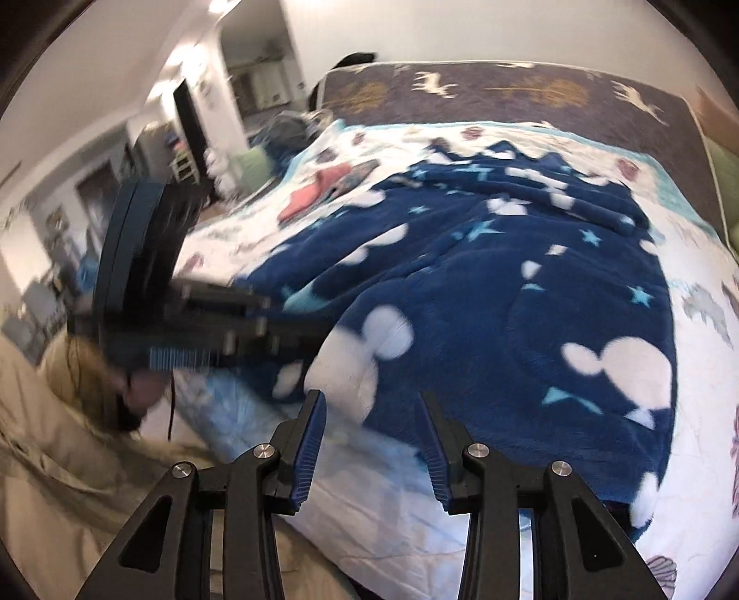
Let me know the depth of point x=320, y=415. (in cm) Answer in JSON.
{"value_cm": 10.4}

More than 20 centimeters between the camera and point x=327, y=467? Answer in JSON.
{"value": false}

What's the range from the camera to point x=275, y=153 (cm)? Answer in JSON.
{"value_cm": 113.2}

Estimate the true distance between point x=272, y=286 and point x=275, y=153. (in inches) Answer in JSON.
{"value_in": 49.0}

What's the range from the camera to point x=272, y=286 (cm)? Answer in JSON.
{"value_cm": 23.7}

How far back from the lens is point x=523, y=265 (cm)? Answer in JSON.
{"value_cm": 19.0}

